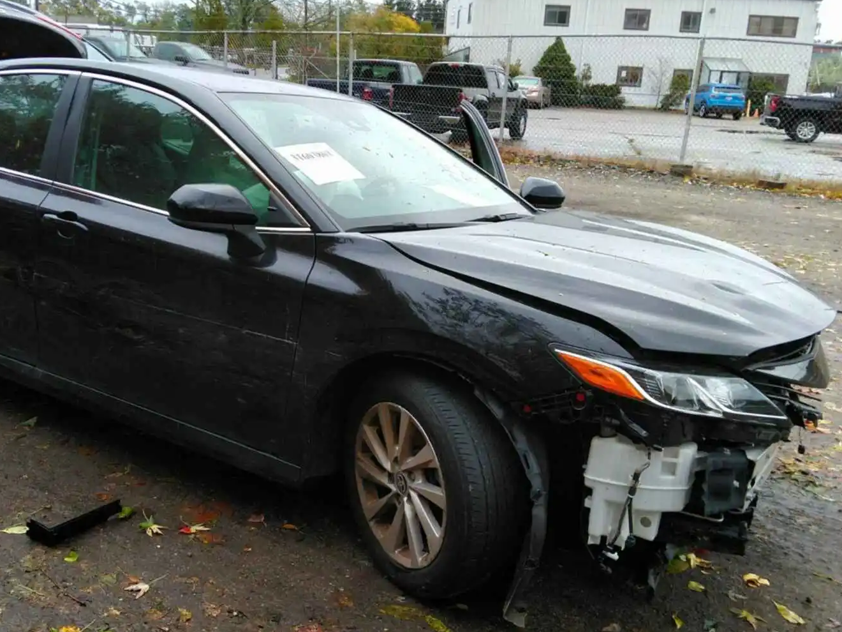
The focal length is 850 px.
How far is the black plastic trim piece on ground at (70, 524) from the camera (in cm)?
315.0
